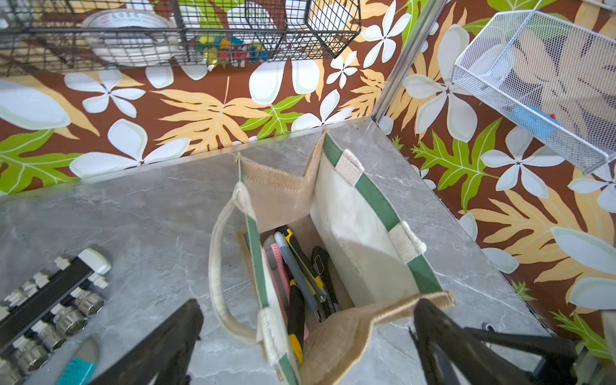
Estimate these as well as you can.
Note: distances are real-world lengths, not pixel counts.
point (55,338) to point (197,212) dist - 0.248 meters
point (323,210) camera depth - 0.386 meters
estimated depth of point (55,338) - 0.301 meters
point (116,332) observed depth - 0.330 meters
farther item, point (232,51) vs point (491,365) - point (232,51)
